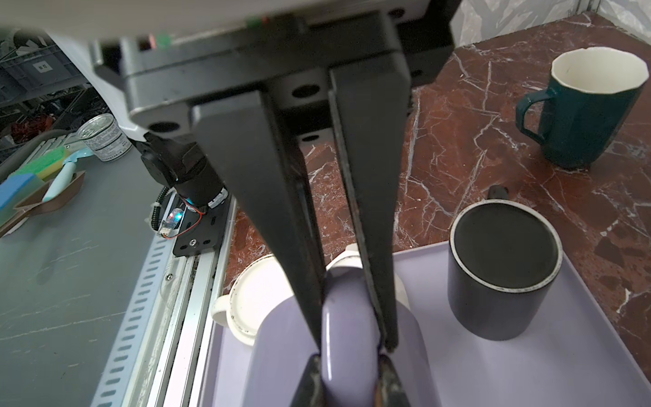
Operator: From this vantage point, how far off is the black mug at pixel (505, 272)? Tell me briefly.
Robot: 222 mm from the camera.
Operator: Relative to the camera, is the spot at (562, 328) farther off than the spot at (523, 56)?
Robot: no
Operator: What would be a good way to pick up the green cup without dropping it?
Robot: Grip it by its handle, keeping it upright.
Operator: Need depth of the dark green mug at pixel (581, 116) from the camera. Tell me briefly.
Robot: 303 mm or so.
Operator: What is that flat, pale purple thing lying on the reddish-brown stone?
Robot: It is a tray.
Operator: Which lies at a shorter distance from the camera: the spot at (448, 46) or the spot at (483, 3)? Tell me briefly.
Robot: the spot at (448, 46)
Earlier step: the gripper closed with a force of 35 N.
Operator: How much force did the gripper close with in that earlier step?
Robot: 35 N
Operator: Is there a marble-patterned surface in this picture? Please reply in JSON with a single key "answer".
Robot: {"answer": "yes"}
